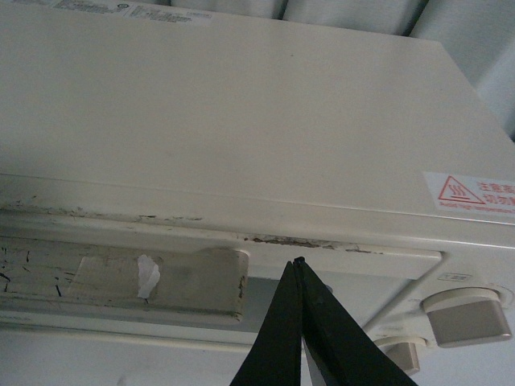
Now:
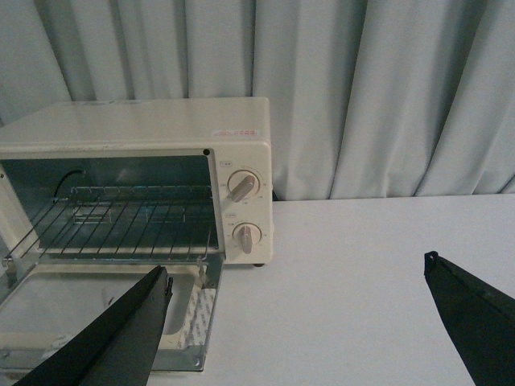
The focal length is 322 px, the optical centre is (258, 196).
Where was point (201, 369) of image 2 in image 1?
out of view
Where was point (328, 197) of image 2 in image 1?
hidden
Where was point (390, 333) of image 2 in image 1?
out of view
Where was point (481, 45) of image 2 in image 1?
out of view
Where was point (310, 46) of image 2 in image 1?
out of view
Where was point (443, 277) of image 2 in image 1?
on the gripper
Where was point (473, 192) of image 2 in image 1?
out of view
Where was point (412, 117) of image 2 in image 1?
out of view
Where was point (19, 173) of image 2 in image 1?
out of view
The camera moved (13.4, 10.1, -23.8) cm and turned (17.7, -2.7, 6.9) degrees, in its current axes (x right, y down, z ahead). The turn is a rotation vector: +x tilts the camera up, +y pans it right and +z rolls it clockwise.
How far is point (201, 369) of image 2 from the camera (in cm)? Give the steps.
In image 1: out of view, so can't triangulate
Depth ≈ 31.1 cm
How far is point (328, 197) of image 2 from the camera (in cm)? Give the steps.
In image 1: hidden, so can't triangulate
Depth ≈ 62.9 cm
